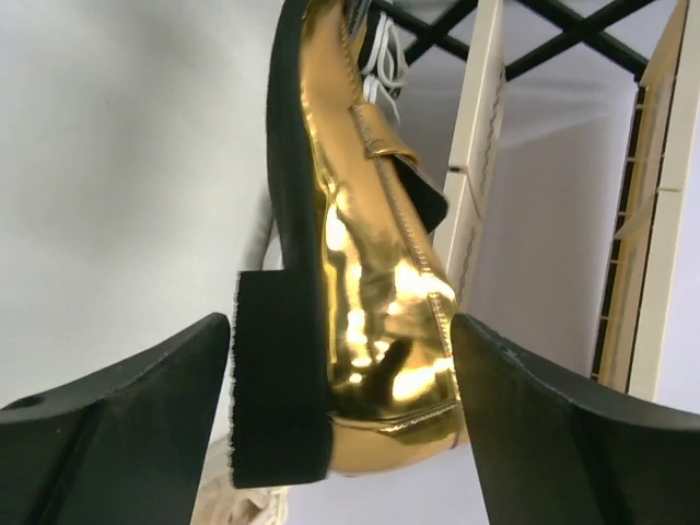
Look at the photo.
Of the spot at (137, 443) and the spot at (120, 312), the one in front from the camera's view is the spot at (137, 443).
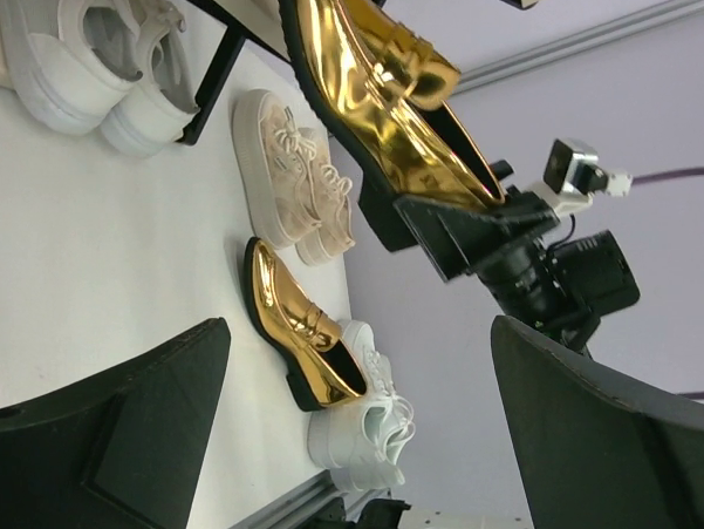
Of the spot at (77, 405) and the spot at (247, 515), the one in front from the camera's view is the spot at (77, 405).
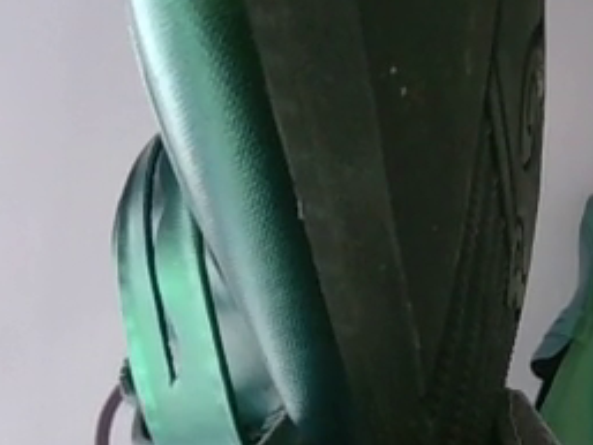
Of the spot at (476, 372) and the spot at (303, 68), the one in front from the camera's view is the spot at (303, 68).
